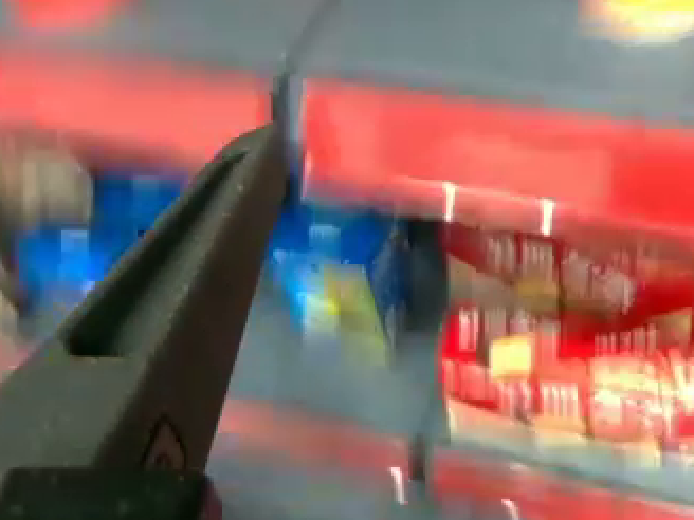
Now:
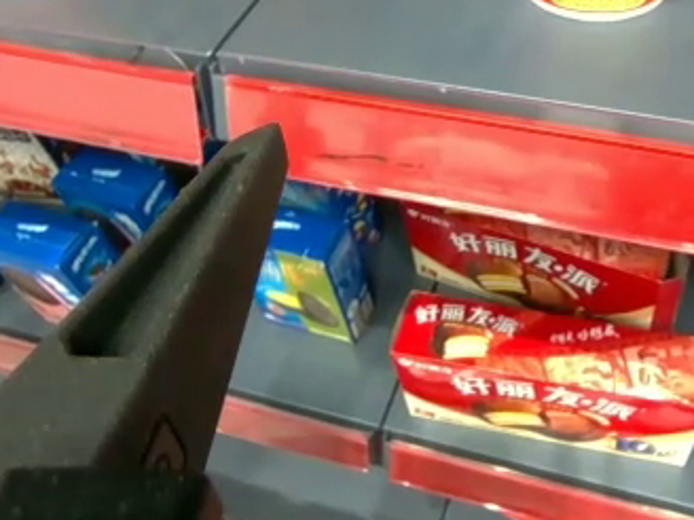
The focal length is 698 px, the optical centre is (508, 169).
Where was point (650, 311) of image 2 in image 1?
[689, 313]
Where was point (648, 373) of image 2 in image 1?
[692, 373]
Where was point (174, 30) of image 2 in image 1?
[242, 40]
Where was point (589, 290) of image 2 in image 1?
[627, 292]
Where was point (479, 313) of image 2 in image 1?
[520, 317]
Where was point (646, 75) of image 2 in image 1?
out of view
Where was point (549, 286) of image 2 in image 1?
[587, 288]
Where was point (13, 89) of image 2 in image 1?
[85, 97]
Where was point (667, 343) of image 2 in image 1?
out of view
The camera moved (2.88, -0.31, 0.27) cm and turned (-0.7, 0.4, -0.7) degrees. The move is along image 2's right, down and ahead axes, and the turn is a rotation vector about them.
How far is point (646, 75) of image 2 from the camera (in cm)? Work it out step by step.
Match in image 1: out of view, so can't triangulate
Depth ≈ 28.0 cm
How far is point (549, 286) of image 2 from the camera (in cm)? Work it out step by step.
Match in image 1: (587, 288)
Lens distortion: small
Corrected for the turn = (587, 288) rotated by (0.7, -0.4, 0.7) degrees = (581, 280)
Disparity in x = 581 − 549 = 32 px
Pixels from centre = 581 − 508 = 73 px
Depth = (focal length × move right − pixels from centre × move ahead) / disparity = (698 × 2.88 − 73 × 0.27) / 32 = (2010.24 − 19.71) / 32 = 1990.53 / 32 = 62.2 cm
